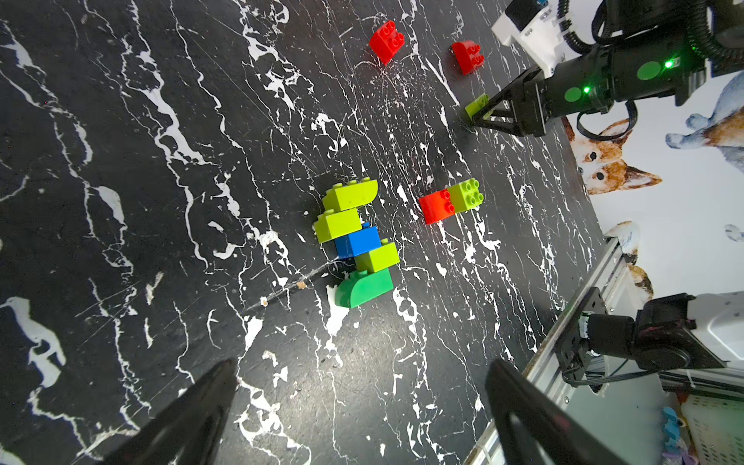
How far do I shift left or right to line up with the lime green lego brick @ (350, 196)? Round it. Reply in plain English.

To be in line with the lime green lego brick @ (350, 196), the fingertips should slide 1 cm to the left.

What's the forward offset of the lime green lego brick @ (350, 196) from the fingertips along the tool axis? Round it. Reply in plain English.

The lime green lego brick @ (350, 196) lies ahead of the gripper tips, along the gripper axis, by 15 cm.

